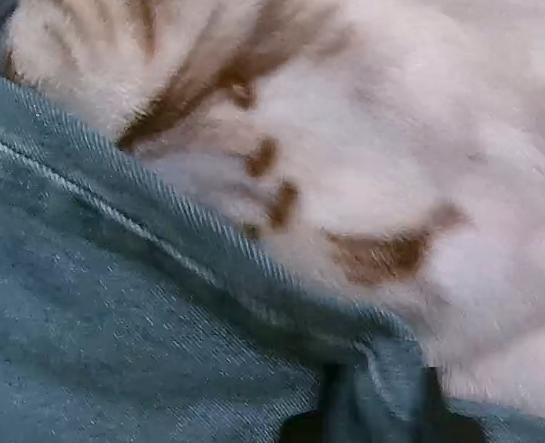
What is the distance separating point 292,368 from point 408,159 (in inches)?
2.44

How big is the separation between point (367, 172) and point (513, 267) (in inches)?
1.75

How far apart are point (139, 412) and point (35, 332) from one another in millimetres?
41

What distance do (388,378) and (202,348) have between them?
0.163ft

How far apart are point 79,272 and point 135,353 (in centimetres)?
2.8

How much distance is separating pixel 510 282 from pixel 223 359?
7.8cm

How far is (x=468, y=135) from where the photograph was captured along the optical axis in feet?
0.32

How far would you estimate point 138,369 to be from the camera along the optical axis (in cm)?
11.6

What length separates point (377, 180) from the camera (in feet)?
0.34

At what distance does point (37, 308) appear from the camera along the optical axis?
12.1 centimetres

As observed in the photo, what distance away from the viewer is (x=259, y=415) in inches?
4.28

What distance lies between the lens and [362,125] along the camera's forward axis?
10.3cm

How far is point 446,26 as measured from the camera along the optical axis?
9.8cm

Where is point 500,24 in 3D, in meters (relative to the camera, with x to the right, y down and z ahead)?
(0.056, -0.054, 0.096)

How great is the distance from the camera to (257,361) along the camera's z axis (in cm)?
11.4

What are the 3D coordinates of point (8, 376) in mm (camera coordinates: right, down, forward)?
(-92, 47, 123)

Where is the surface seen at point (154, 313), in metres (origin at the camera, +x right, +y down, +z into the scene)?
(-0.033, 0.024, 0.117)

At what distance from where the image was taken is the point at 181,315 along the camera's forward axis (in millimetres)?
117
